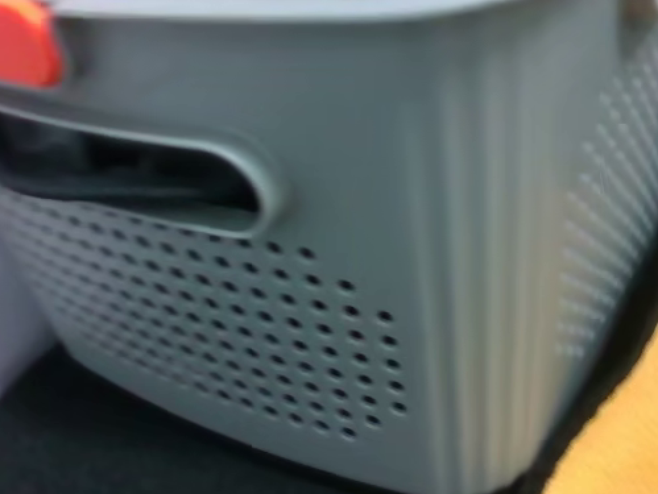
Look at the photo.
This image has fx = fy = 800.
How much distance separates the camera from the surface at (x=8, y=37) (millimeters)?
That's 212 millimeters.
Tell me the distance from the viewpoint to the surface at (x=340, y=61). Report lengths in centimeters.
Around 18.1 centimeters.
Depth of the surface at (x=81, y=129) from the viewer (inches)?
About 8.9 inches.
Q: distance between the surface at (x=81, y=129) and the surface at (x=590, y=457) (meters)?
It's about 0.214 meters.
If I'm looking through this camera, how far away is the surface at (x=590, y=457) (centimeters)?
Estimated at 30.1 centimeters.
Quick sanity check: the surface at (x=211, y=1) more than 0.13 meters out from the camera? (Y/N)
Y.
